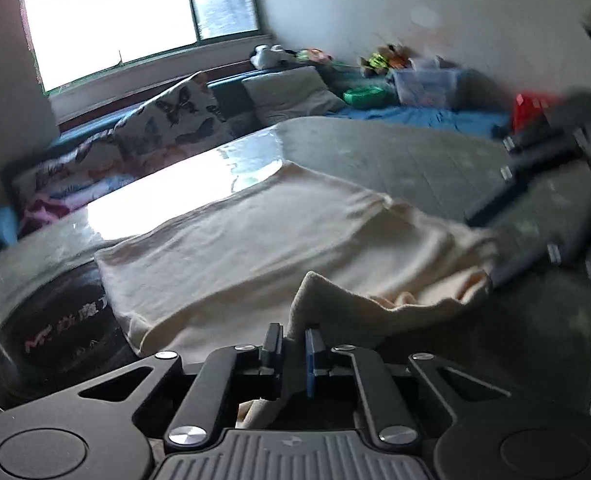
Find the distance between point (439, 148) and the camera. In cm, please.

I'd estimate 48.9 cm.

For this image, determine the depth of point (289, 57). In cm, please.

Roughly 235.7 cm.

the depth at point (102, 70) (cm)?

It's 223.1 cm away.

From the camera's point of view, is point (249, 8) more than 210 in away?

no

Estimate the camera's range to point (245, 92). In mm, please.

I'd estimate 2152 mm.

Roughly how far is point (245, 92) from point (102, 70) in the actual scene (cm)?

That's roughly 119.4 cm.

